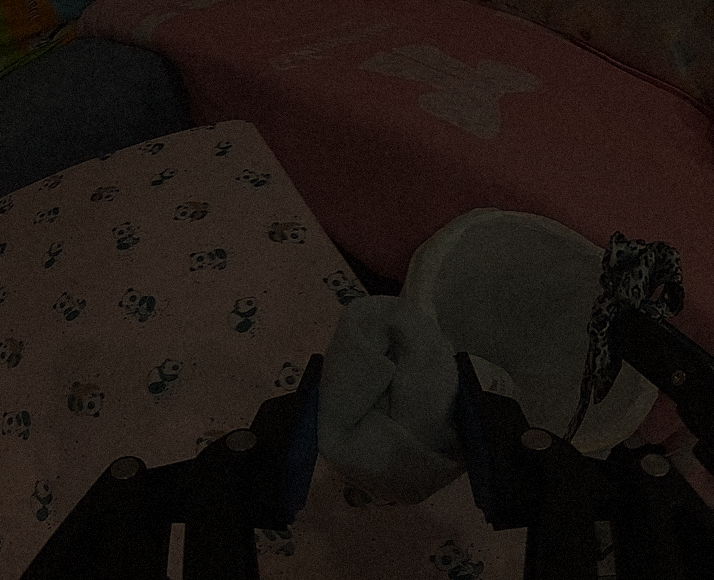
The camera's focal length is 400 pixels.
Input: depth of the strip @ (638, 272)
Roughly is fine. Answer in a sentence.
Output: The camera's distance to the strip @ (638, 272) comes out to 124 mm.
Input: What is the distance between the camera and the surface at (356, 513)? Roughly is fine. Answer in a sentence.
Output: The estimated depth of the surface at (356, 513) from the camera is 227 mm.
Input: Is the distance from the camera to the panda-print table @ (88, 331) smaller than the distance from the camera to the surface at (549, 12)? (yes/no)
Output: yes
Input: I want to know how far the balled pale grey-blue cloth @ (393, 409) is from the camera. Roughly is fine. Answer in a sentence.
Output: The balled pale grey-blue cloth @ (393, 409) appears at a camera distance of 98 mm.
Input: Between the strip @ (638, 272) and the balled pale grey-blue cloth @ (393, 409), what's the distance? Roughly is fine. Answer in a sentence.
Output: The vector from the strip @ (638, 272) to the balled pale grey-blue cloth @ (393, 409) has a length of 105 mm.
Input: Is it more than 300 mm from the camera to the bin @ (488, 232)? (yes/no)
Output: yes
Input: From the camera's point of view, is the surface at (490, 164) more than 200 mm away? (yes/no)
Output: yes
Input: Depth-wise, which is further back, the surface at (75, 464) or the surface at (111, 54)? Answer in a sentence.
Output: In this photo, of the surface at (75, 464) and the surface at (111, 54), the more distant one is the surface at (111, 54).
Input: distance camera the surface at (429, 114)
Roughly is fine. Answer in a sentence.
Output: The surface at (429, 114) is at a depth of 424 mm.
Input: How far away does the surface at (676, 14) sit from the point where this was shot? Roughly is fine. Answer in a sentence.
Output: The range from the camera to the surface at (676, 14) is 507 mm.
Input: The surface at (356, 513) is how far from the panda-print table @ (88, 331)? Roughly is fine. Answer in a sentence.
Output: From the panda-print table @ (88, 331) to the surface at (356, 513) it is 244 mm.
